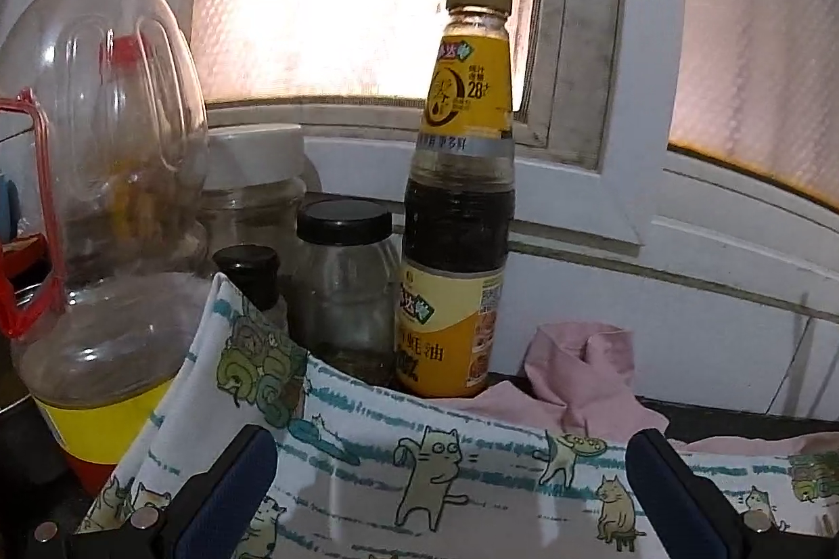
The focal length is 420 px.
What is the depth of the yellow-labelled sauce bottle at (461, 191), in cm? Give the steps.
True size ≈ 5.4 cm
Edge pixels: (407, 188), (513, 195)
Apparent size = √((513 − 407)² + (195 − 188)²) = 106 px
Distance from the camera = focal length × true size ÷ apparent size = 420 × 5.4 ÷ 106 = 21.4 cm
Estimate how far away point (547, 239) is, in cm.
26.4
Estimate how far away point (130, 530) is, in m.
0.054
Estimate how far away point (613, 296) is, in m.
0.259
